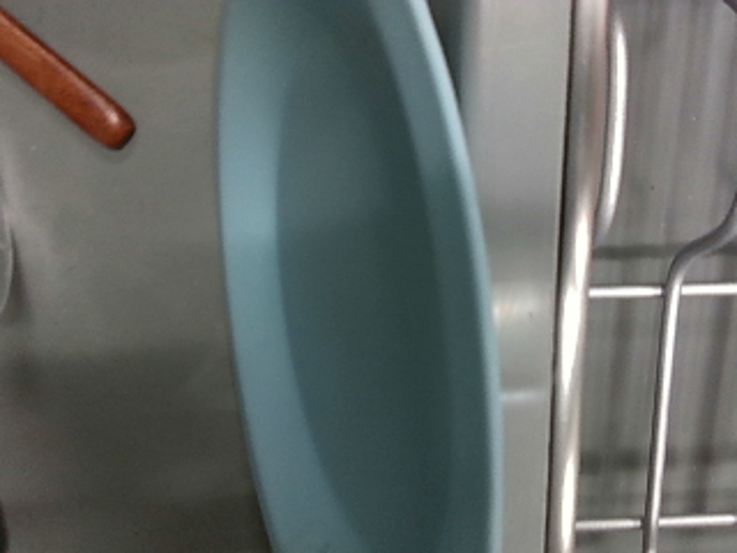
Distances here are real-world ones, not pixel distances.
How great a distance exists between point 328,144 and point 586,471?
0.458 feet

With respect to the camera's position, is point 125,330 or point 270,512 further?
point 125,330

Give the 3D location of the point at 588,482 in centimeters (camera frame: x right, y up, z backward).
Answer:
(6.8, -6.8, -23.2)

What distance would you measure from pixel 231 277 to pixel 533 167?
0.424ft

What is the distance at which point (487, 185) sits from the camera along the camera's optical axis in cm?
10.9

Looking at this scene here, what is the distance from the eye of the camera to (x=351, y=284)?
0.551ft

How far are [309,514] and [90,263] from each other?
10.8 cm

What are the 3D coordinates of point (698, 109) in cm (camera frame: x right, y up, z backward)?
(9.0, 4.7, -20.1)

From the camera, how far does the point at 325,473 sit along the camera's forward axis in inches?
7.25

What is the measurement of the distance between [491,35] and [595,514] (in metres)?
0.18

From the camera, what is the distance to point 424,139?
0.09m

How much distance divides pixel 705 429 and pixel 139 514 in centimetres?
19.4

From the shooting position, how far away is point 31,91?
21.2 cm

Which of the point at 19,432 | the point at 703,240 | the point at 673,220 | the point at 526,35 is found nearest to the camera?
the point at 526,35

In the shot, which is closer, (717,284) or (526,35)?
(526,35)

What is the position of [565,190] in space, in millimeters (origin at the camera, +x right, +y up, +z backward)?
(29, 14, -112)

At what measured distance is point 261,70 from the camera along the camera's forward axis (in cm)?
18.3

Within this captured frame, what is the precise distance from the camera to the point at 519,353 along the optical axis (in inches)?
4.54

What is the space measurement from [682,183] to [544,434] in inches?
4.67

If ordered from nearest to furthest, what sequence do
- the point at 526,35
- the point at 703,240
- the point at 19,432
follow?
1. the point at 526,35
2. the point at 703,240
3. the point at 19,432

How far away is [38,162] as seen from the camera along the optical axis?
8.56 inches

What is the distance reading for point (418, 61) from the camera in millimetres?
88

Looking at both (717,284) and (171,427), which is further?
(171,427)
